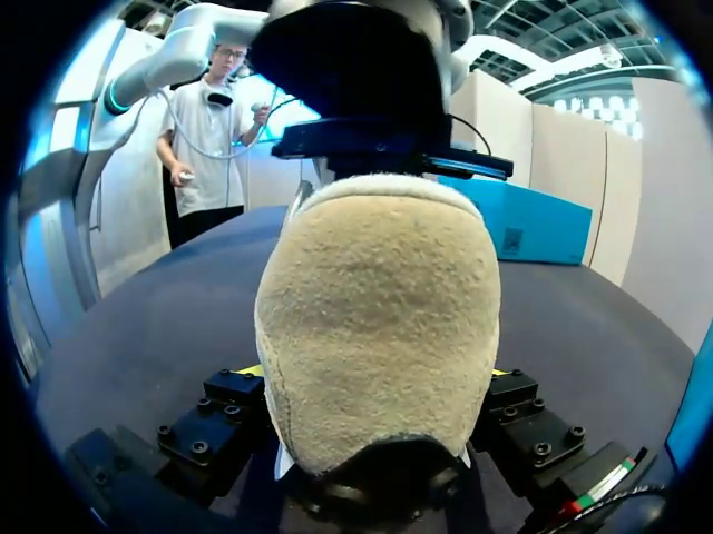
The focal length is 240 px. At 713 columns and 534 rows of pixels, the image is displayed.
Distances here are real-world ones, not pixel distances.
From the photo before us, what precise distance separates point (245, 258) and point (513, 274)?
1.406 feet

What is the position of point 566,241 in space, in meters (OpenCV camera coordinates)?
(0.425, -0.070, 0.379)

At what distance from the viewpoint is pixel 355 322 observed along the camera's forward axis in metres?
0.053

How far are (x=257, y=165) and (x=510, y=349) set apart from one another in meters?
2.025

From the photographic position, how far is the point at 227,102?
727 mm

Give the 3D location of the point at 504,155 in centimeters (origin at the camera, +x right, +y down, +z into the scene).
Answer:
(106.3, -95.4, 149.2)

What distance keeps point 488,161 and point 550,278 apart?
351 mm

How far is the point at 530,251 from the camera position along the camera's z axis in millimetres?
382

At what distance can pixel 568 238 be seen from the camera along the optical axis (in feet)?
1.234

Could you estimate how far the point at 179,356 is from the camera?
0.136 meters

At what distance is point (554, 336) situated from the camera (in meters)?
0.183

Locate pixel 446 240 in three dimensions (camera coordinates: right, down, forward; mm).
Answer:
(17, -8, 53)

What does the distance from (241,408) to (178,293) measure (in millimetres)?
258

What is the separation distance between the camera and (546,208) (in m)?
0.346

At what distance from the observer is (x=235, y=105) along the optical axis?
80.7 centimetres

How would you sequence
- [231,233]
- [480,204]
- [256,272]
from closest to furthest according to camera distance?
[256,272] → [480,204] → [231,233]

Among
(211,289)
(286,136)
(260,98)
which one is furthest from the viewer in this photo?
(260,98)

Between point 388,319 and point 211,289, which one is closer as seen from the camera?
point 388,319

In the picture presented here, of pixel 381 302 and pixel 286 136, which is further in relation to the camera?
pixel 286 136

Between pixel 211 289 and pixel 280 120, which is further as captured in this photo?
pixel 280 120

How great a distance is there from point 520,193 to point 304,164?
5.913ft

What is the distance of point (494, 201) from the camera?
1.221 ft

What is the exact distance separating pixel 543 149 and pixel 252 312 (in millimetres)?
2409
